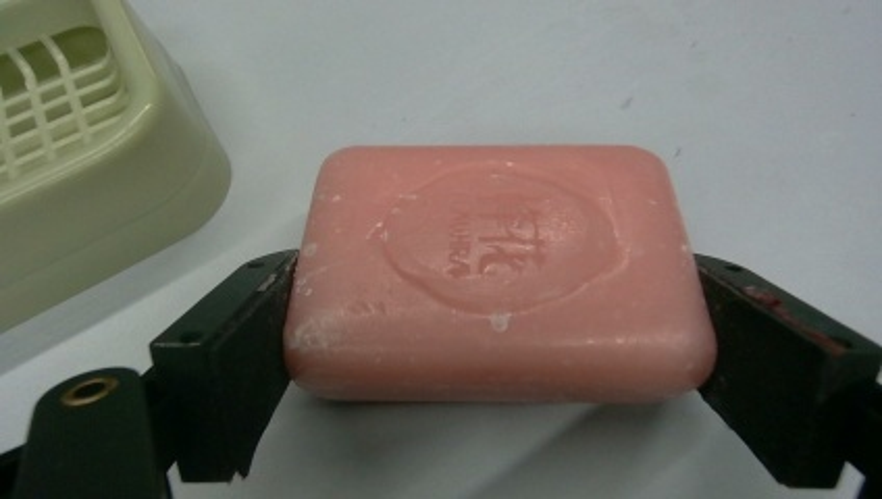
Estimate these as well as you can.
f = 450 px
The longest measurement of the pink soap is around 7.1 centimetres.
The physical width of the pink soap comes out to 4.9 centimetres.
